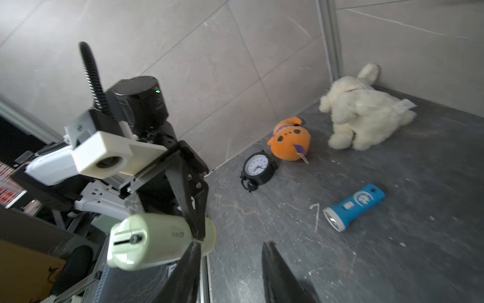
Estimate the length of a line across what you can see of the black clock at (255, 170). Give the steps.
Physical size ≈ 10.5 cm
Opposite edges: (246, 160), (266, 182)
Size in the image = √((266 - 246)² + (182 - 160)²) = 30 px
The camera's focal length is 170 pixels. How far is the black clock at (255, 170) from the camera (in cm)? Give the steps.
Distance = focal length · physical size / size in the image = 170 · 10.5 / 30 = 59.5 cm
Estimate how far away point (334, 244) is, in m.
0.354
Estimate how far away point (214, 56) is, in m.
0.594
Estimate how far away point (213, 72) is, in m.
0.621
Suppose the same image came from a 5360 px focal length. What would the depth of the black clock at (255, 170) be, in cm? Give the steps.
Distance = focal length · physical size / size in the image = 5360 · 10.5 / 30 = 1876.0 cm
